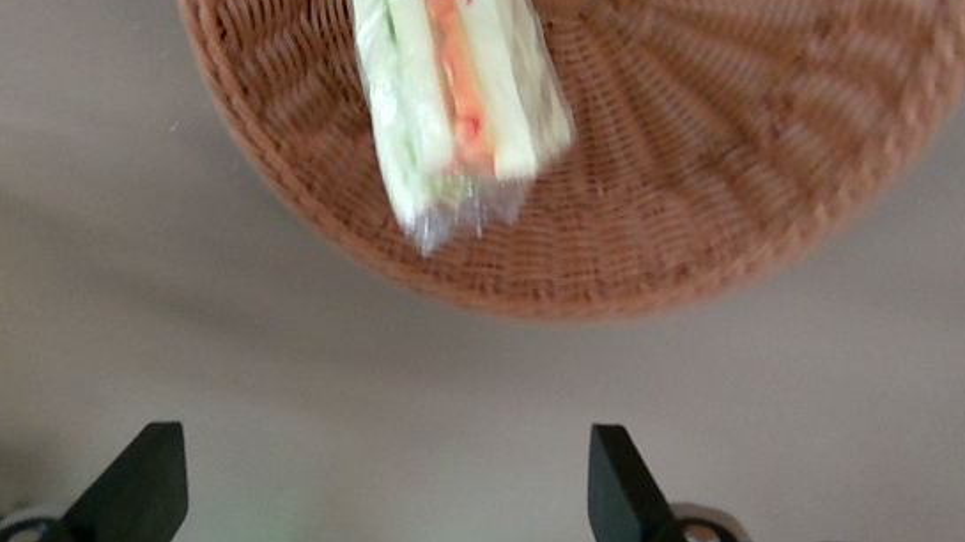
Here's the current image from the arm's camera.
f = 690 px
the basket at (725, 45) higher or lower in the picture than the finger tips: higher
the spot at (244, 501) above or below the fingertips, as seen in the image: below
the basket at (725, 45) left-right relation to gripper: right
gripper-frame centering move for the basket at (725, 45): right 13.2 cm, up 10.1 cm
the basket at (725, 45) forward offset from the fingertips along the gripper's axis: 14.4 cm
